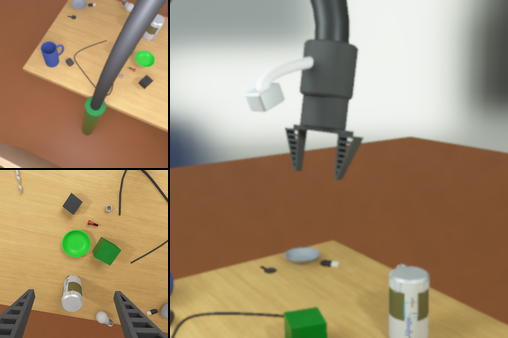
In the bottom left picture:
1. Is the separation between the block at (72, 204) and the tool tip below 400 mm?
Yes
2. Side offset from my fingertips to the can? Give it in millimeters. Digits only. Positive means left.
5
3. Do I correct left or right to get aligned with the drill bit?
left
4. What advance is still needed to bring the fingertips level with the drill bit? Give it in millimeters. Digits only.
335
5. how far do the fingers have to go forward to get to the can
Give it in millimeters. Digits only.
172
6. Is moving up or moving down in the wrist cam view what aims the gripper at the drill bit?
up
